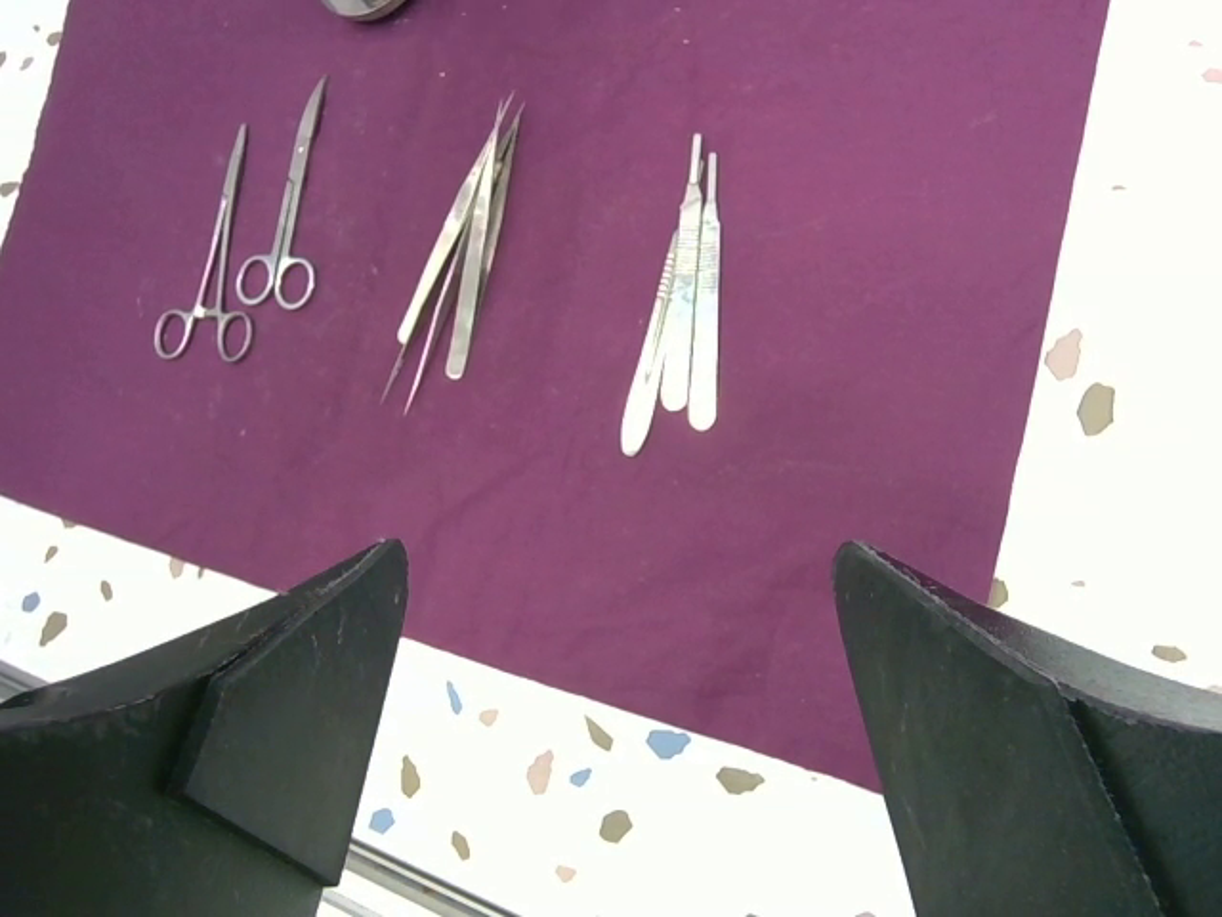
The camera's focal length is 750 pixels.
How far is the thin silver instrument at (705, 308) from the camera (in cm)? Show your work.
Actual size ≈ 12.6 cm
Endpoints: (701, 430), (711, 154)
Size in pixels = sqrt((711 - 701)^2 + (430 - 154)^2) = 276 px
Distance = focal length * actual size / size in pixels = 750 * 12.6 / 276 = 34.2 cm
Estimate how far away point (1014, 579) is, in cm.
27.6
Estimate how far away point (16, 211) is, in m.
0.492
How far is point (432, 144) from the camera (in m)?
0.386
